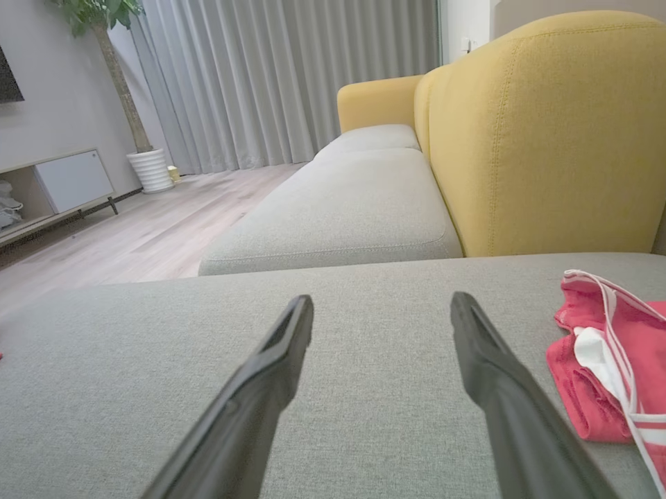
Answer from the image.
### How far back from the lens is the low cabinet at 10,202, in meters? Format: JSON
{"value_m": 2.334}

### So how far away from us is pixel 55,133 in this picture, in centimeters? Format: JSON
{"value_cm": 282.0}

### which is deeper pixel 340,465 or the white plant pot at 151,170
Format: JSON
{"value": "white plant pot at 151,170"}

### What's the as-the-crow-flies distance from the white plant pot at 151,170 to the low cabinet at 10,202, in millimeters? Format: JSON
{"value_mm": 1229}

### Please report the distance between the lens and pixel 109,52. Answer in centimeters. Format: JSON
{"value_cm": 318.5}

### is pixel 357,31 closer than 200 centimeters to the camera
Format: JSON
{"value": false}

